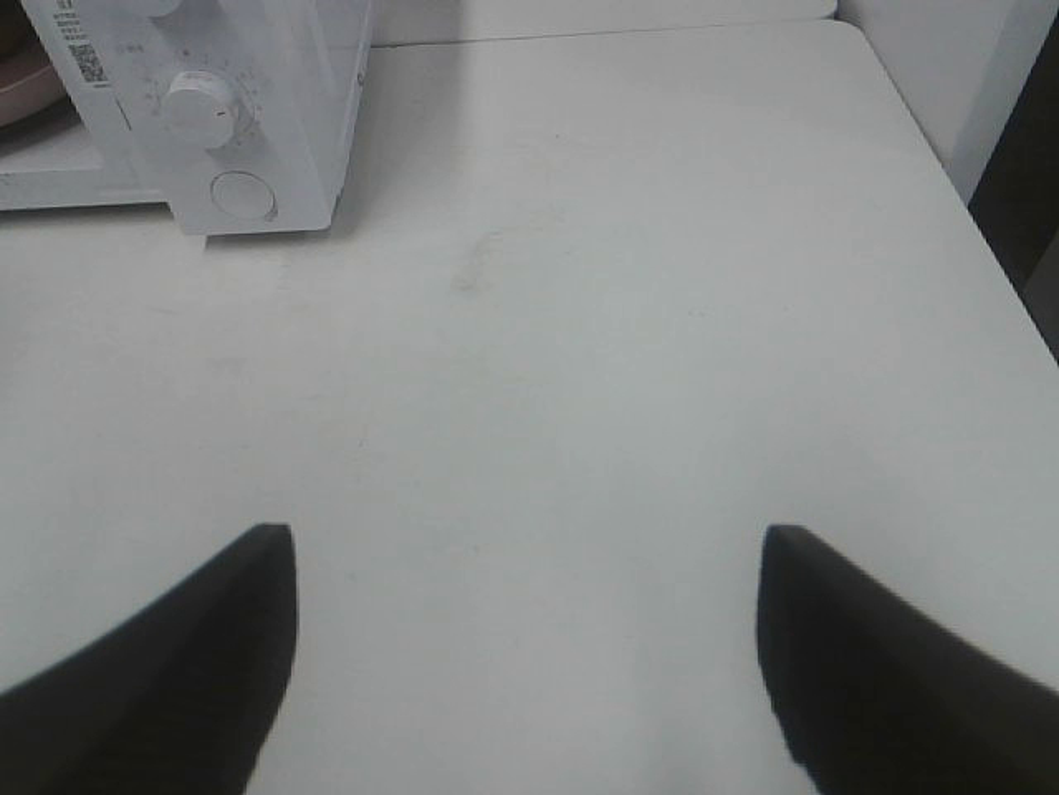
Query: Which side edge of the image, right or left, would the round button at <240, 194> reach first if pushed sideways along the shortest route out?
Result: left
Query: Suppose the robot wants the round button at <240, 194> dead centre in its view. Should it rotate the camera right or left?
Result: left
